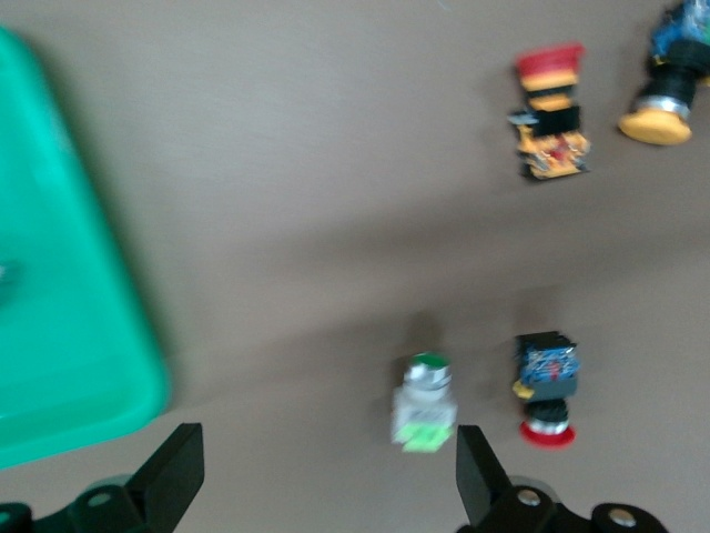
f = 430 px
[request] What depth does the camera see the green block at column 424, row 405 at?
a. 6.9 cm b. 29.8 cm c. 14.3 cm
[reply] b
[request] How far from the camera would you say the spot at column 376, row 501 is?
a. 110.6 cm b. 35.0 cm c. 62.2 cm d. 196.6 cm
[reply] b
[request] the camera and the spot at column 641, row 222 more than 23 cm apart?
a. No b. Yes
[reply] b
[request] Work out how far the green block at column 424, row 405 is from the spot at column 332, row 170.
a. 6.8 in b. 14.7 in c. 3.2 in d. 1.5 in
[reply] a
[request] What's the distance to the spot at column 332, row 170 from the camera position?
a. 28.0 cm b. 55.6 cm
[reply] a
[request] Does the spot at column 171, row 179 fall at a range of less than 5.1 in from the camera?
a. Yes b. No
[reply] b
